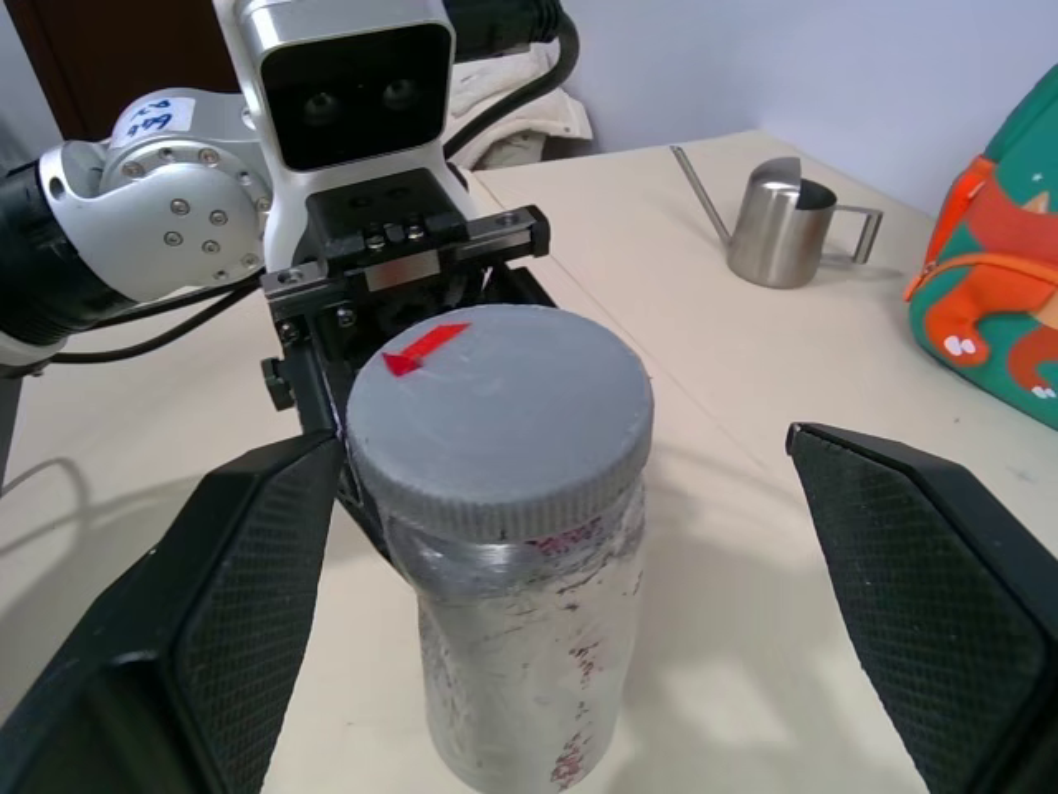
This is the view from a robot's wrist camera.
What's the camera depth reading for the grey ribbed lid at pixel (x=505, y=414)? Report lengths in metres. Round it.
Approximately 0.10 metres

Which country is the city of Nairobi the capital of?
Nairobi is the capital of Kenya.

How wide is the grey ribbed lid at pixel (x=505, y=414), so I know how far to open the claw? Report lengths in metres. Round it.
Approximately 0.04 metres

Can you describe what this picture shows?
A worn clear container with a grey screw lid stands between black gripper fingers, with a silver and black robot arm, a metal pot with a long spout and a colourful green and orange bag nearby.

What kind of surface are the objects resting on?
A pale cream tabletop

